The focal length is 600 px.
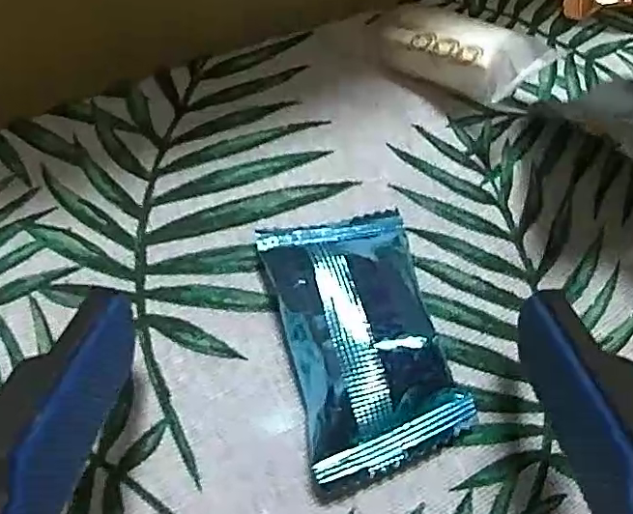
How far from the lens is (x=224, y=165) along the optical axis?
0.536 feet

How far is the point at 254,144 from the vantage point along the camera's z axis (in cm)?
16.6

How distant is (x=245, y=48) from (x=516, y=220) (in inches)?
3.99

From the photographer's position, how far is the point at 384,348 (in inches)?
4.95

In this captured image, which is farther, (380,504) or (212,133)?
(212,133)

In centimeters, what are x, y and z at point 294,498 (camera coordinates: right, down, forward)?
(-0.5, 5.4, 12.4)

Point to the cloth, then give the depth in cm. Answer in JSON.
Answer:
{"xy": [162, 464], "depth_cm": 12.7}

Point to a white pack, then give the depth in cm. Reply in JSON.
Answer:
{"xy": [452, 53], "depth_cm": 15.8}

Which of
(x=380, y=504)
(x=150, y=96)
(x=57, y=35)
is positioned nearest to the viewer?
(x=380, y=504)

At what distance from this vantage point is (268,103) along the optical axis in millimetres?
174

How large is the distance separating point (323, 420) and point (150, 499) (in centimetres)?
4.4

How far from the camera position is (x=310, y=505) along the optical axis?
4.84 inches

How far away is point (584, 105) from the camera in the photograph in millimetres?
130

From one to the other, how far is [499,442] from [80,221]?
0.396 feet

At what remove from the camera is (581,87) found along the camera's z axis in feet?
0.576

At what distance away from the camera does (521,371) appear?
135 millimetres

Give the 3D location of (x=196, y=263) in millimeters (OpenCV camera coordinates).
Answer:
(-30, 2, 150)

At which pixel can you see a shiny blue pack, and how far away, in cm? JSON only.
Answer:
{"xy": [360, 348], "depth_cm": 12.6}

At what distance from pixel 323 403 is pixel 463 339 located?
39 millimetres

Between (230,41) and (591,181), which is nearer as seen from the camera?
(591,181)
